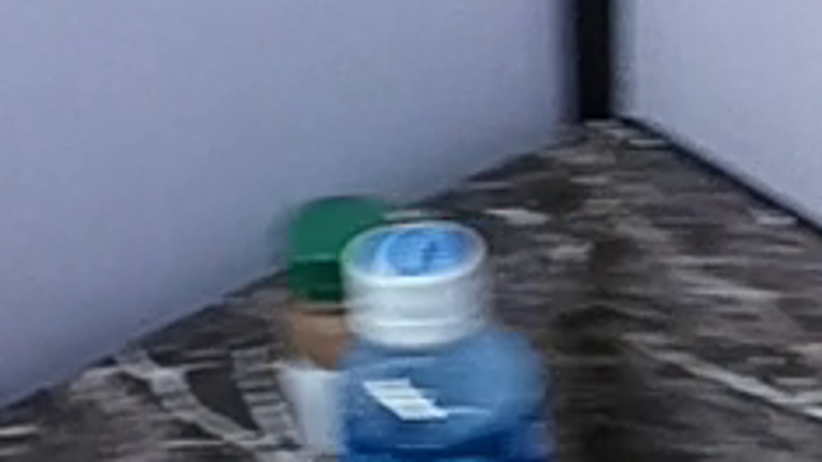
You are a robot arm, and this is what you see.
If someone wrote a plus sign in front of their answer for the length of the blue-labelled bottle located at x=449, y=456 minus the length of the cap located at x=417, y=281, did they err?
No
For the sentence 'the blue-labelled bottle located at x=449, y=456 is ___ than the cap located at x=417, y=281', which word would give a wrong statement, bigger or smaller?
Smaller
